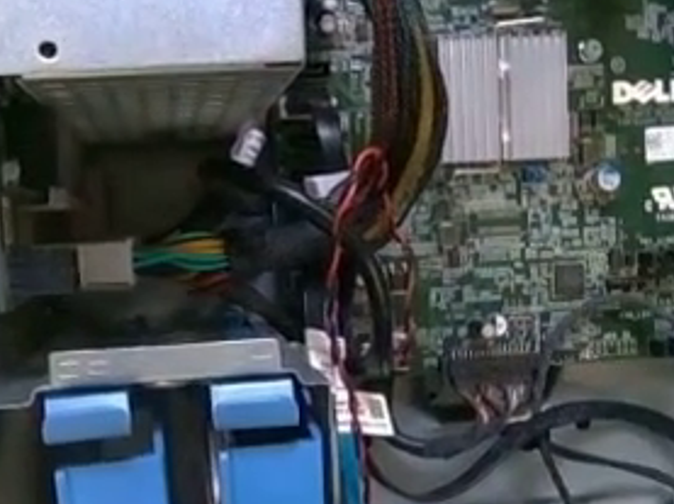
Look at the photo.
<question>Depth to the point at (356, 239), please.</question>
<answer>25.9 centimetres</answer>
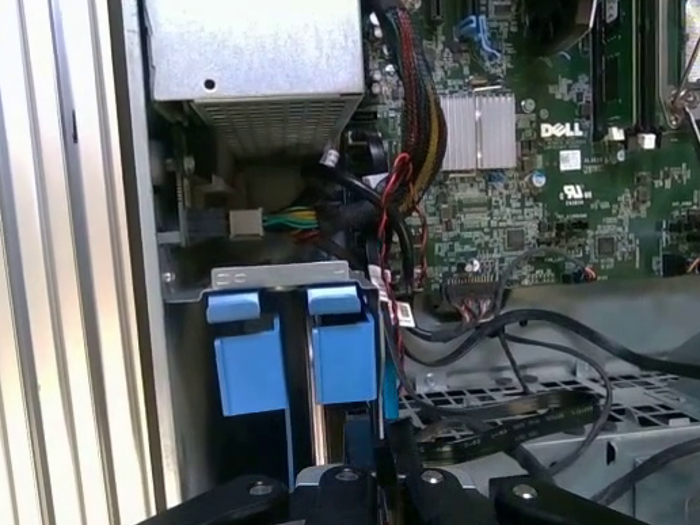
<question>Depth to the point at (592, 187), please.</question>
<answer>33.2 centimetres</answer>
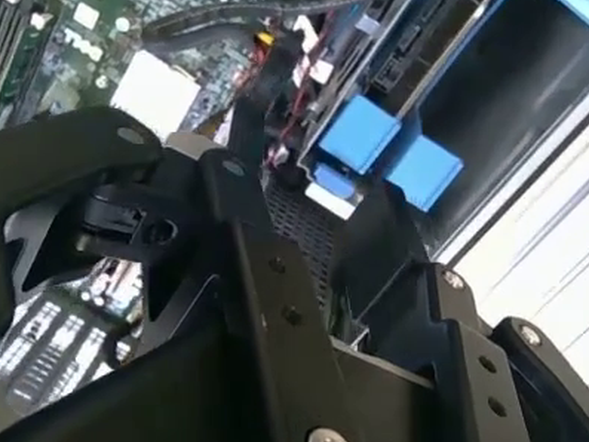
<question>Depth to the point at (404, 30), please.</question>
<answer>21.6 centimetres</answer>
